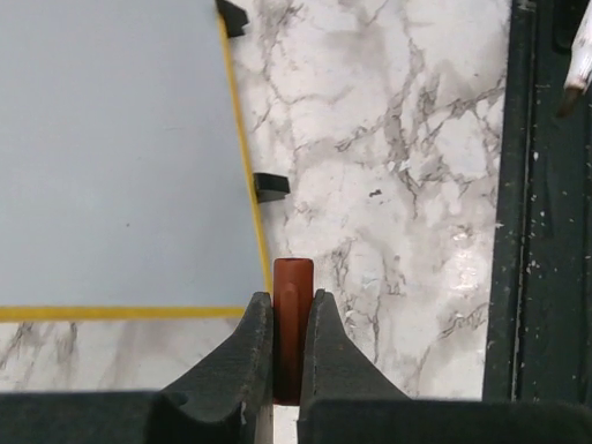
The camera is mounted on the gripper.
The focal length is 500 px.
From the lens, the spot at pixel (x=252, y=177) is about 36.5 centimetres away.
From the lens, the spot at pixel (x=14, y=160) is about 23.5 centimetres away.
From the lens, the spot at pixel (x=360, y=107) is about 40.6 centimetres away.
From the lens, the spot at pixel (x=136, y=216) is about 27.5 centimetres away.
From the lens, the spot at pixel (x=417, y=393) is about 33.5 centimetres away.
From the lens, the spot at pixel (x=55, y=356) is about 36.2 centimetres away.
